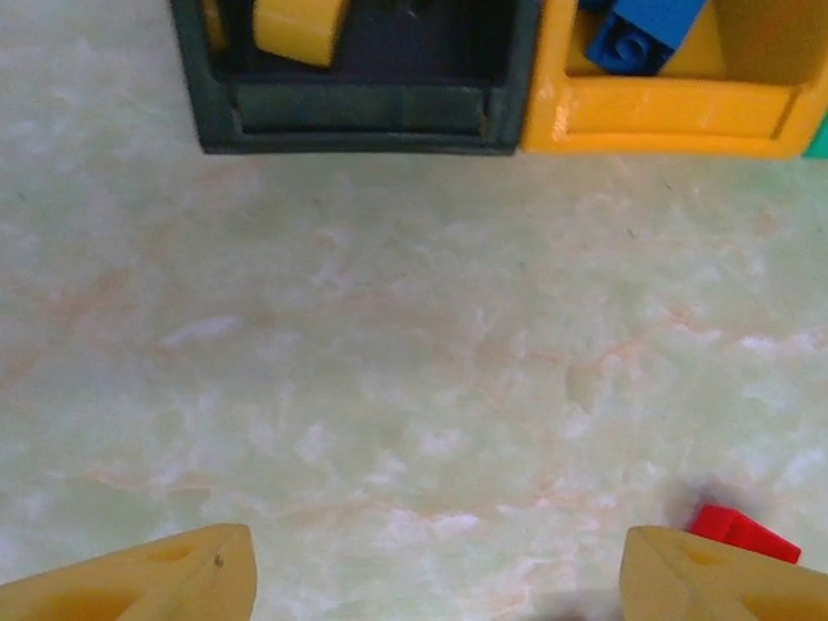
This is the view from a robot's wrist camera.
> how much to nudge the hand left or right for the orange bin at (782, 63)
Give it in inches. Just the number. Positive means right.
5.5
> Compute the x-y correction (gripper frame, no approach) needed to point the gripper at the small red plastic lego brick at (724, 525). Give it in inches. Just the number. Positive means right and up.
(4.3, -4.1)
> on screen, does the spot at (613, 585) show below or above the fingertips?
below
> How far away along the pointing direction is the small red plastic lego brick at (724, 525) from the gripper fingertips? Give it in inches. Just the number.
3.8
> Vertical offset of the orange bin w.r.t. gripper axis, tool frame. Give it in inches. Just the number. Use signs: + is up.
1.9
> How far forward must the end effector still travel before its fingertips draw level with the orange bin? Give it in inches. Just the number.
7.9
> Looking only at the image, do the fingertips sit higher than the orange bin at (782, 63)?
no
